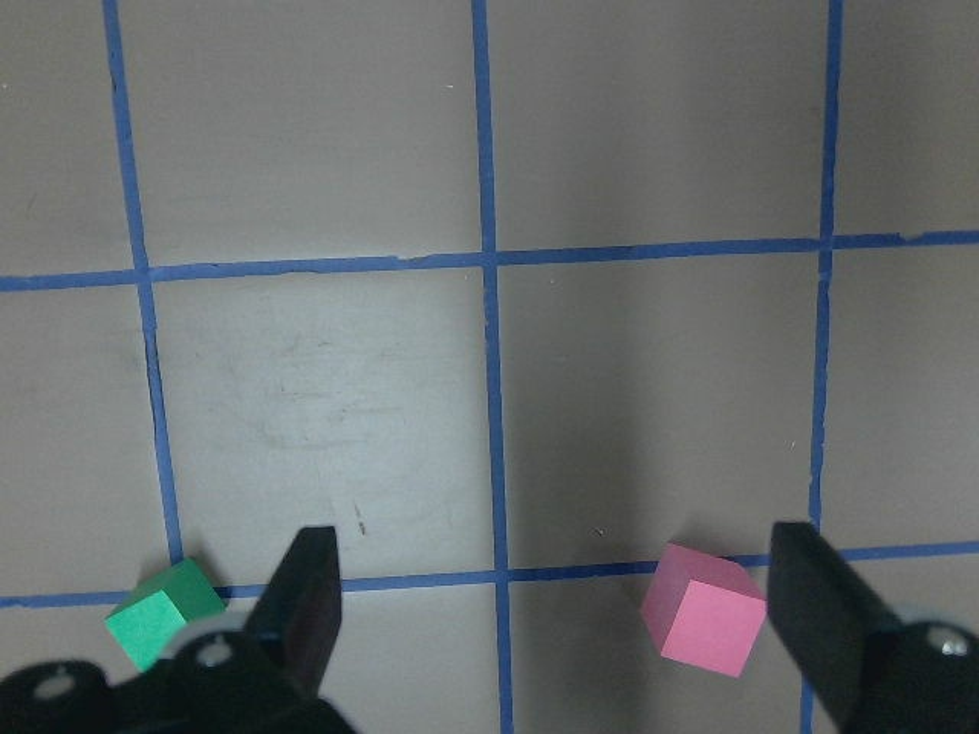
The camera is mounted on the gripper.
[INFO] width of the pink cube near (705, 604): 82 millimetres
